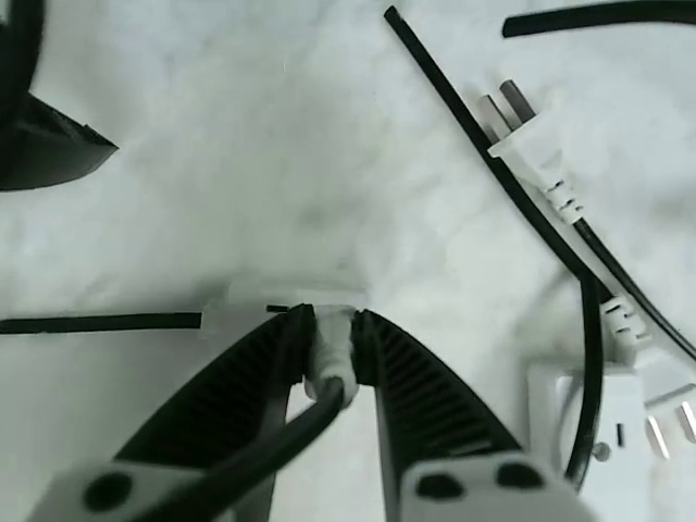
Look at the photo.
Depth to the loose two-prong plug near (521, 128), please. ~6.4 inches.
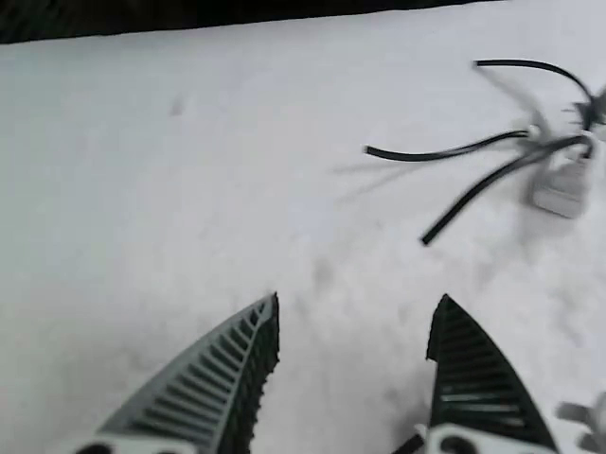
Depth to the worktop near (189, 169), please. ~12.8 inches.
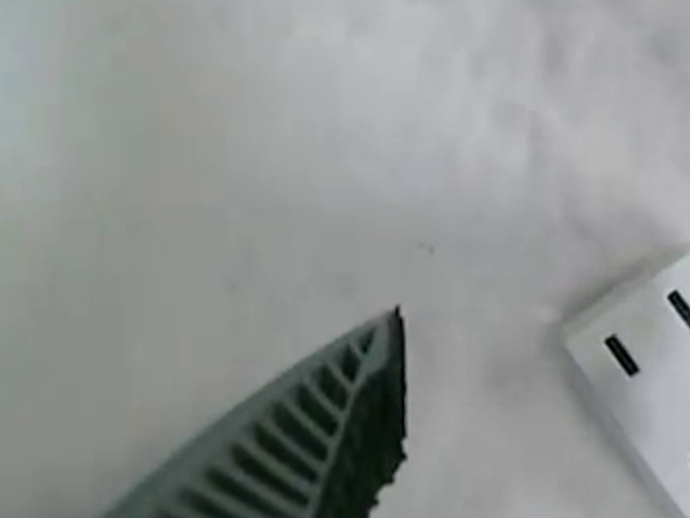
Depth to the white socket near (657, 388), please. ~6.2 inches.
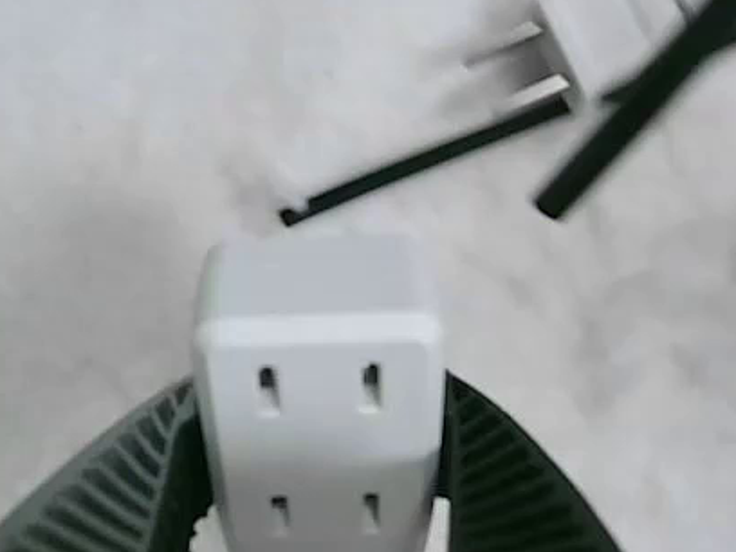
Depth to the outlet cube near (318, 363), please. ~3.9 inches.
